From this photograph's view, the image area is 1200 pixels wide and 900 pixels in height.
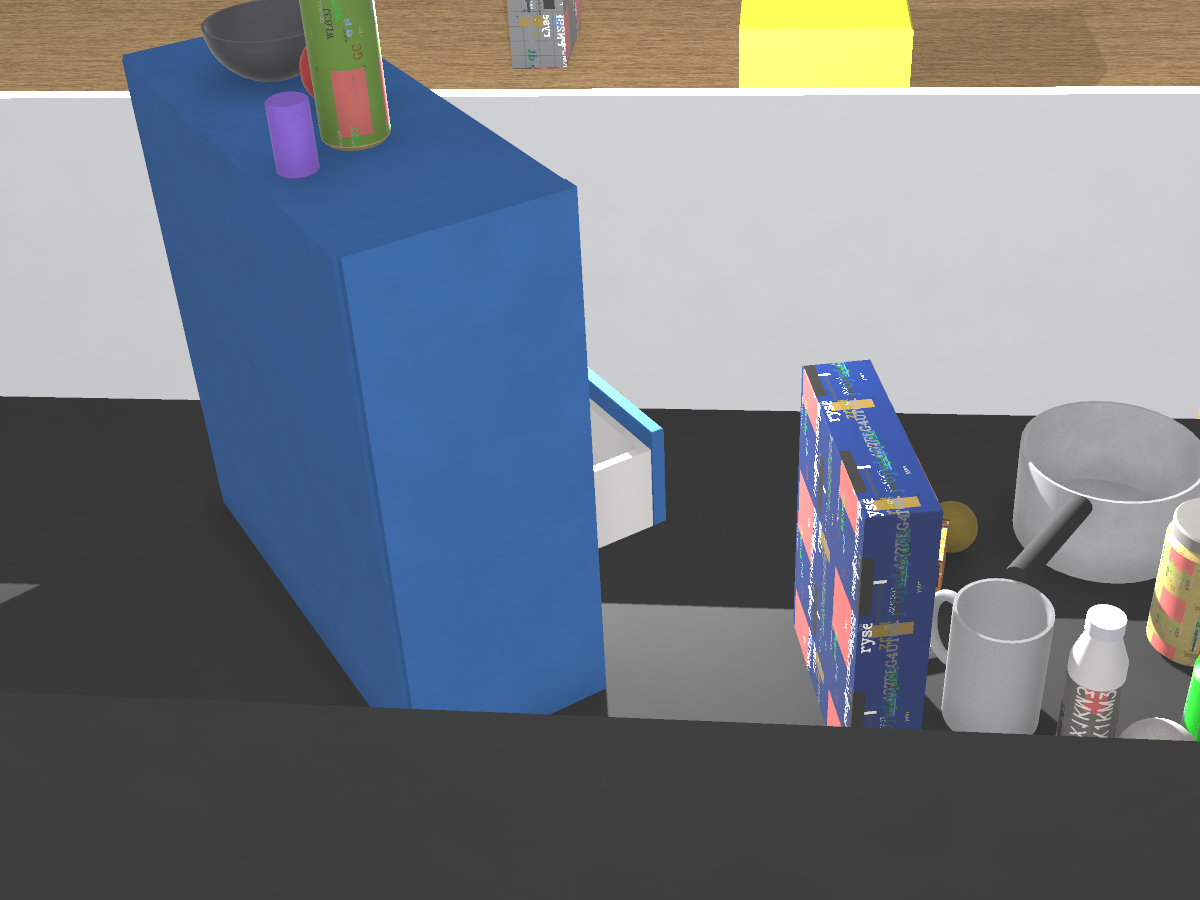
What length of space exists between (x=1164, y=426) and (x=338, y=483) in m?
0.81

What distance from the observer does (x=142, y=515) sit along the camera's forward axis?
5.236ft

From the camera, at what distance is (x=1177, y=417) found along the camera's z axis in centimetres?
172.8

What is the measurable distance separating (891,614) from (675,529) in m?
0.43

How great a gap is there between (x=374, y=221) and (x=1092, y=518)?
73.2 cm

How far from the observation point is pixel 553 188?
3.539 ft

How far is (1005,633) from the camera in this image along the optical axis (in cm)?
130.0

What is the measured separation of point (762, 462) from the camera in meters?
1.62

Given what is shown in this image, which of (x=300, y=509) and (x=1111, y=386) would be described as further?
(x=1111, y=386)

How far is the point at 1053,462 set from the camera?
1549 mm

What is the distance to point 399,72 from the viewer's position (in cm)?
128.0

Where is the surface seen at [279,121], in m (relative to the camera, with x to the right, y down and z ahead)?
(-0.227, -0.232, 1.087)

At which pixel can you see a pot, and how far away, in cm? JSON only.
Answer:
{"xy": [1101, 468], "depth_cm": 155.7}

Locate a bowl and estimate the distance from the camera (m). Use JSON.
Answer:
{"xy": [258, 27], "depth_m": 1.316}

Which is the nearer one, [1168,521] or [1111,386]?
[1168,521]

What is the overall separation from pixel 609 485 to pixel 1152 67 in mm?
3324

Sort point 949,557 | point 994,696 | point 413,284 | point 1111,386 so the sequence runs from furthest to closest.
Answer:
point 1111,386 > point 949,557 > point 994,696 > point 413,284

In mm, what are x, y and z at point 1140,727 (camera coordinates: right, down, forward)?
(423, 217, 1202)

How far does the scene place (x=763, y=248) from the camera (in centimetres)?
166.2
